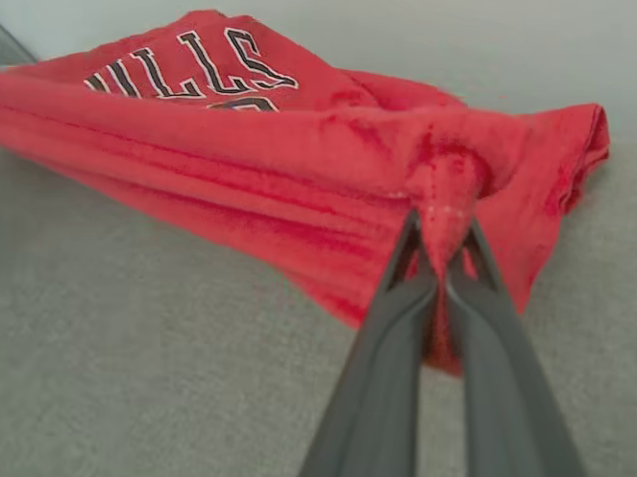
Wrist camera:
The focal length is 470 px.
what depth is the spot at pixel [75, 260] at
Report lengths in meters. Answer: 0.297 m
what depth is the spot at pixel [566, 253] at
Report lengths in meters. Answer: 0.200 m
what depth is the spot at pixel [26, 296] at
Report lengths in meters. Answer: 0.291 m
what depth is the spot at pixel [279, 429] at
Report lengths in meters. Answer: 0.199 m
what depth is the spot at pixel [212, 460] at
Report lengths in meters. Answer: 0.201 m
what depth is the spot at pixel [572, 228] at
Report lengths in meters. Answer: 0.207 m
